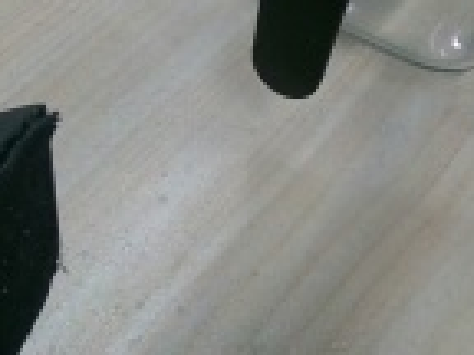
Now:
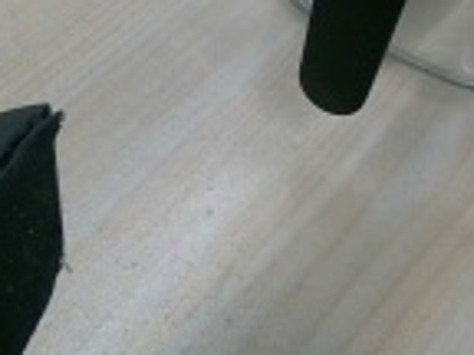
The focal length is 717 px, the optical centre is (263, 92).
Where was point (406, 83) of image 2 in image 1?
[369, 65]
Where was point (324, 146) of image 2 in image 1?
[282, 130]
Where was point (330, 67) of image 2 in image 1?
[282, 49]
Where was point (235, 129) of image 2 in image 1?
[192, 114]
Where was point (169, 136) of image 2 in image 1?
[124, 121]
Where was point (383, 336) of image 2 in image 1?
[338, 324]
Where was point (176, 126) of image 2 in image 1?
[131, 111]
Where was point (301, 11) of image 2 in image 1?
out of view
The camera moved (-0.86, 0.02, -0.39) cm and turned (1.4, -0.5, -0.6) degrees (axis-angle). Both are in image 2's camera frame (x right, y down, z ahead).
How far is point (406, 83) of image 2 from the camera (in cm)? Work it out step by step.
In image 1: (369, 65)
Lens distortion: small
Without the rotation = (369, 65) rotated by (-1.4, 0.5, 0.6) degrees = (376, 84)
Shift in x = 376 - 406 = -30 px
Pixels from centre = 376 - 263 = 113 px
Depth = (focal length * move right - pixels from centre * move ahead) / shift = (717 * (-0.86) - 113 * (-0.39)) / (-30) = (-616.62 - (-44.07)) / (-30) = -572.55 / (-30) = 19.1 cm
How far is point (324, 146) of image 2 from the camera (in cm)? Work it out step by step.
In image 1: (282, 130)
Lens distortion: small
Without the rotation = (282, 130) rotated by (-1.4, 0.5, 0.6) degrees = (288, 148)
Shift in x = 288 - 324 = -36 px
Pixels from centre = 288 - 263 = 25 px
Depth = (focal length * move right - pixels from centre * move ahead) / shift = (717 * (-0.86) - 25 * (-0.39)) / (-36) = (-616.62 - (-9.75)) / (-36) = -606.87 / (-36) = 16.9 cm
